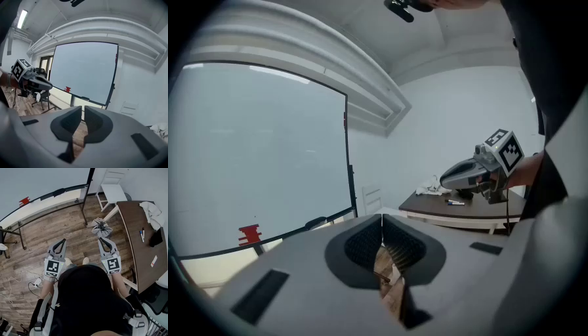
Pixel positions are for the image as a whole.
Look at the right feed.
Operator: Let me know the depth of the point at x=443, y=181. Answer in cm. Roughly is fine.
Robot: 21 cm
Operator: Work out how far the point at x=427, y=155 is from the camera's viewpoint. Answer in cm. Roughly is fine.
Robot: 139 cm
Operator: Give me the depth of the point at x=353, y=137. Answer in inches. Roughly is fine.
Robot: 46 in
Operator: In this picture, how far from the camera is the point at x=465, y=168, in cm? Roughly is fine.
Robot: 21 cm
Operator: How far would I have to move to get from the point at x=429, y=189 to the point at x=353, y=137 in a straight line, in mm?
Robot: 1123 mm
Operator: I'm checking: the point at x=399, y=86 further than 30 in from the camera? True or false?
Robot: true
